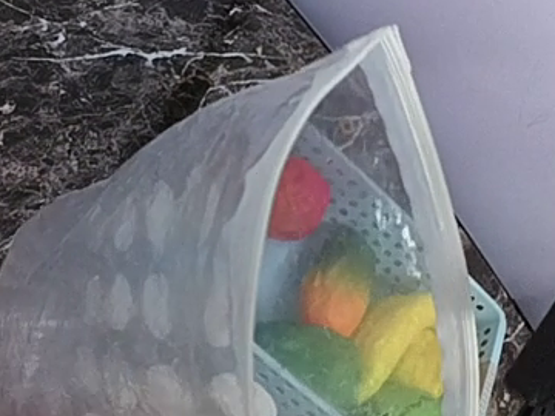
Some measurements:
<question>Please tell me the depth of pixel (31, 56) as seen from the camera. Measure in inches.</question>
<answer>17.7</answer>
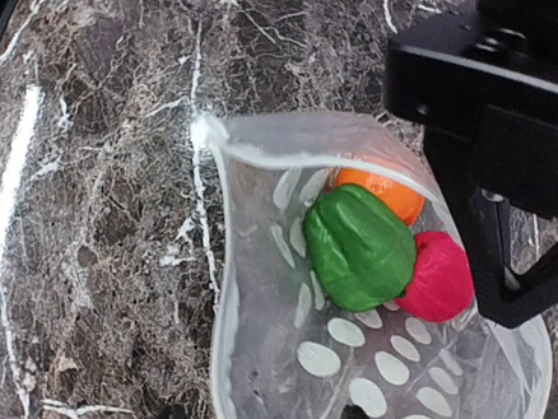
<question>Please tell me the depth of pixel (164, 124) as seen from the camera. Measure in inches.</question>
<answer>14.0</answer>
